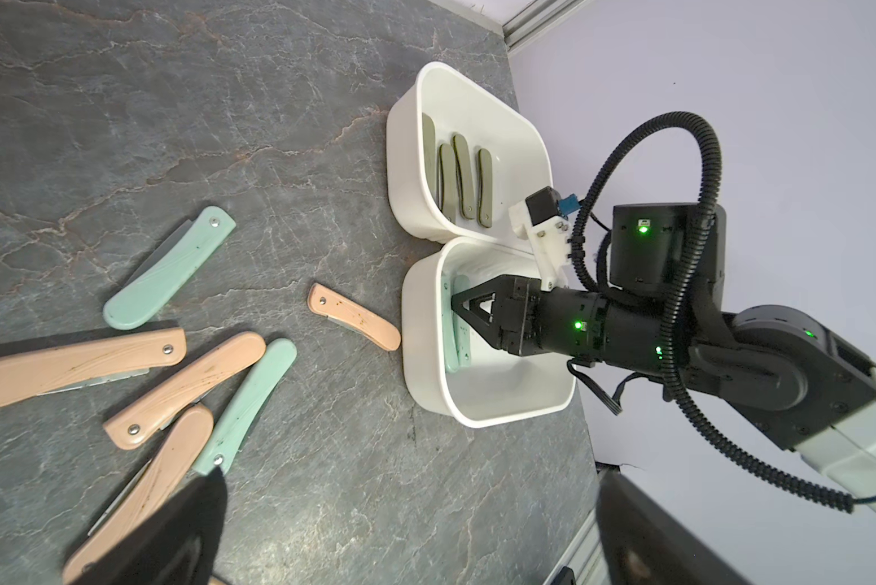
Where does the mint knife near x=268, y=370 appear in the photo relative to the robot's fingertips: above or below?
above
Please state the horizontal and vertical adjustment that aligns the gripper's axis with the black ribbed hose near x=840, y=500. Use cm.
right 23.2cm, down 9.8cm
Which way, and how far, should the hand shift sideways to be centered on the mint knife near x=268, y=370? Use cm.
left 9.5cm
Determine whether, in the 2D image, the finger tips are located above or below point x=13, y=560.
above
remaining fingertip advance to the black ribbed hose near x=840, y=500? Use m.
0.067m
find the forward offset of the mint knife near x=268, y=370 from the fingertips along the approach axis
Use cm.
16.0cm
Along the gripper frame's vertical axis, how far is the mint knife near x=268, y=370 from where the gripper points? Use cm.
down 9.2cm
